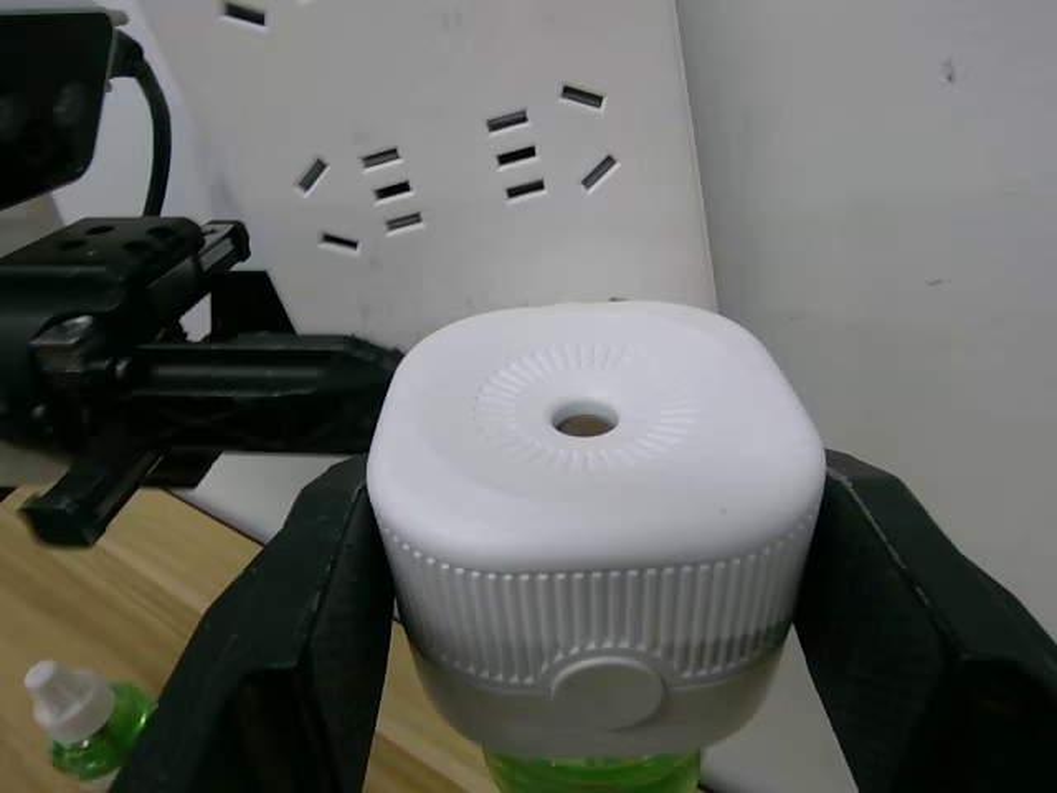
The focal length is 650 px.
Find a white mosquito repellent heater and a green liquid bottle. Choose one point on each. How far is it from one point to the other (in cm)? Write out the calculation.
White mosquito repellent heater: pixel (595, 445), depth ≈ 7.8 cm
Green liquid bottle: pixel (587, 770), depth ≈ 8.7 cm
Difference in the image plane ≈ 4.4 cm
Depth difference = 8.7 - 7.8 = 0.9 cm
Total distance = √(difference in the image plane² + depth difference²) = √(4.4² + 0.9²) = 4.5 cm
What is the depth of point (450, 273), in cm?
11.9
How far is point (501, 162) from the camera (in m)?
0.11
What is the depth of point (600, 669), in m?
0.07
